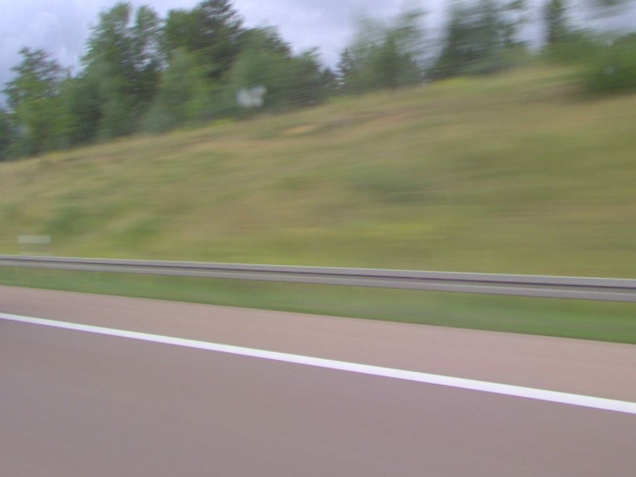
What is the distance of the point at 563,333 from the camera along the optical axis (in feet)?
26.0

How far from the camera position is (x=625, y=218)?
13411mm

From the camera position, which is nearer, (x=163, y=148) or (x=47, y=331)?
(x=47, y=331)

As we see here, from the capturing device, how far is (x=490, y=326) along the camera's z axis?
882cm

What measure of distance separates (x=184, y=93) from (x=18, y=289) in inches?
1806

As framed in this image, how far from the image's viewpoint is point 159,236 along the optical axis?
72.4 ft

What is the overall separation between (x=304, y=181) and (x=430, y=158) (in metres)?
4.83

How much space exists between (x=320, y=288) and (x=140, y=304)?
11.6 ft

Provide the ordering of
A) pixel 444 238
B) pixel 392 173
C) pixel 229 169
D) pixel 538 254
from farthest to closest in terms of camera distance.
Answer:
pixel 229 169 > pixel 392 173 > pixel 444 238 > pixel 538 254

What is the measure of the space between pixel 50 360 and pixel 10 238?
23483 millimetres

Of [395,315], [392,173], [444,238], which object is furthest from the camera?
[392,173]

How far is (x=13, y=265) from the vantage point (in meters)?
22.3

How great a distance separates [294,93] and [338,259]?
3646 cm

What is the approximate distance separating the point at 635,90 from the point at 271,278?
15.4 metres

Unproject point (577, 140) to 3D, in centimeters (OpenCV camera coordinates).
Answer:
(780, -282, 1729)

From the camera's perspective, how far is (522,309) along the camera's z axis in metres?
8.97

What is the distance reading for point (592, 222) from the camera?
13.6 metres

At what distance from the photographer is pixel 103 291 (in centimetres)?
1467

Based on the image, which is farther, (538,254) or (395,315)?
(538,254)

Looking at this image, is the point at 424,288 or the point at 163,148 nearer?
the point at 424,288

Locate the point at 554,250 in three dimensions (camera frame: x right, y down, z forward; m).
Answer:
(5.30, 0.26, 13.00)

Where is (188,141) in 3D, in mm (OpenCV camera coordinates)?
(-7005, -5193, 34561)

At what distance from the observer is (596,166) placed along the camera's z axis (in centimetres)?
1577
